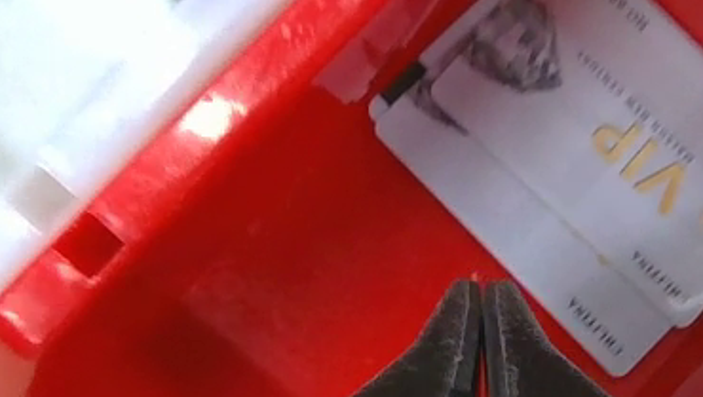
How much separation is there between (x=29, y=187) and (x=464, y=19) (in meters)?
0.110

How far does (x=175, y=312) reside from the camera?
200 millimetres

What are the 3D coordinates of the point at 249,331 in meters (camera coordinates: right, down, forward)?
(-0.023, 0.031, 0.200)

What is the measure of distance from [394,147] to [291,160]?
2.6cm

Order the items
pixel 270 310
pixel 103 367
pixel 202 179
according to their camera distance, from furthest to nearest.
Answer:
pixel 270 310
pixel 103 367
pixel 202 179

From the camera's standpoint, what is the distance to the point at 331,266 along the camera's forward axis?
20.0 cm

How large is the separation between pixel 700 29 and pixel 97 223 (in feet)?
0.470

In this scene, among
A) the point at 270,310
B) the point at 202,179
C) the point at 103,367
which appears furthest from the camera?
the point at 270,310

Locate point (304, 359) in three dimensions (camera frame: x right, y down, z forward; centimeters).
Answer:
(-1.0, 3.8, 20.0)

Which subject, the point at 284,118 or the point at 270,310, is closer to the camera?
the point at 284,118

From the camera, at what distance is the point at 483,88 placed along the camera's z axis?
7.78 inches

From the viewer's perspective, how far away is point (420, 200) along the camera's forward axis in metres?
0.200

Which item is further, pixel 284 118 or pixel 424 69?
pixel 424 69

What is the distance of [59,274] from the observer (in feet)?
0.417

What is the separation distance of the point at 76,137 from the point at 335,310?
8.9 cm

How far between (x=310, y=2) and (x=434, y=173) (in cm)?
8.0

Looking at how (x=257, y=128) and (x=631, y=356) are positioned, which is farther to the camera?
(x=631, y=356)

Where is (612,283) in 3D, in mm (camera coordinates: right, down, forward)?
(65, 21, 197)

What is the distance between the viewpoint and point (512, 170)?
198 millimetres

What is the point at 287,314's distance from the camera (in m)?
0.200

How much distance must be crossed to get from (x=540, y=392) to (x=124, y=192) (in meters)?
0.069

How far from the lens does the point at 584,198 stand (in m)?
0.196

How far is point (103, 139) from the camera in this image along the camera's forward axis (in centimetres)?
12.5
